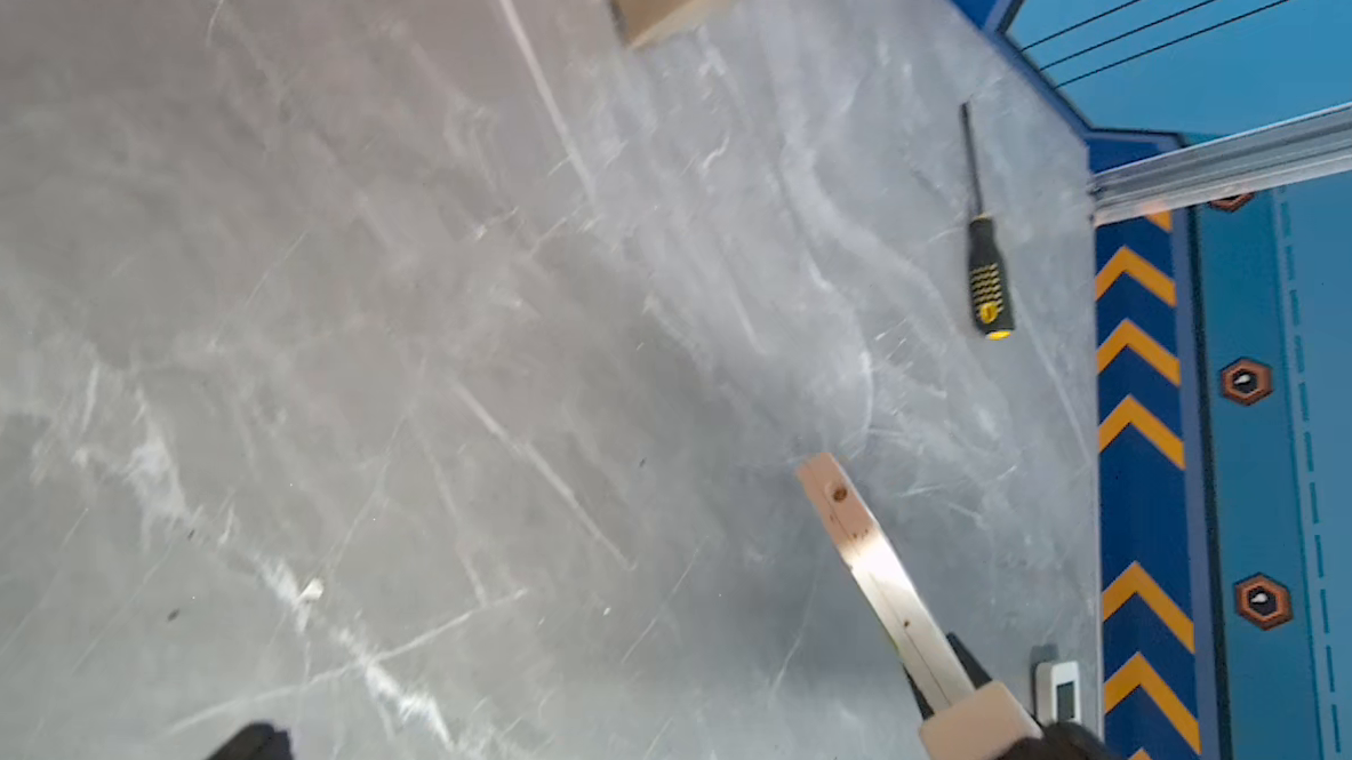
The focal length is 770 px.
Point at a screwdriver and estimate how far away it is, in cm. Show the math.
Pixel: (985, 264)
Edges: (961, 110), (996, 338)
Span in the image = sqrt((996 - 961)**2 + (338 - 110)**2) = 231 px
Real span ~ 19.0 cm
Distance = focal length * real span / span in the image = 770 * 19.0 / 231 = 63.3 cm
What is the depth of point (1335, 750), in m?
0.650
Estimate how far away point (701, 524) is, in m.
0.412
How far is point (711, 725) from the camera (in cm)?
40.1
